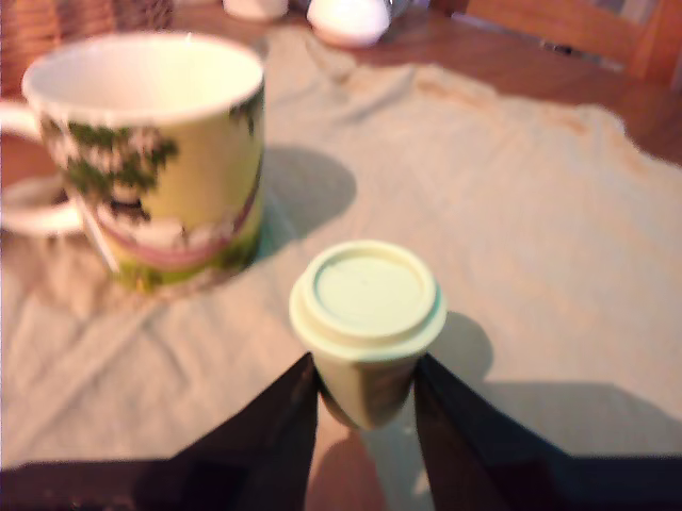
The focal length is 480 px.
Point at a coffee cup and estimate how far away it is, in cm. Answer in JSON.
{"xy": [153, 161], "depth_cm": 15.4}
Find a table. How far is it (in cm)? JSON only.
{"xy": [532, 213], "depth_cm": 26.5}
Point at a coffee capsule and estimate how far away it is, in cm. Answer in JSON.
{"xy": [368, 320], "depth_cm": 9.8}
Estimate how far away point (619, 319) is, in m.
0.209
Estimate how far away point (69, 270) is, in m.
0.201
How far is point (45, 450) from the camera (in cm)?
14.4
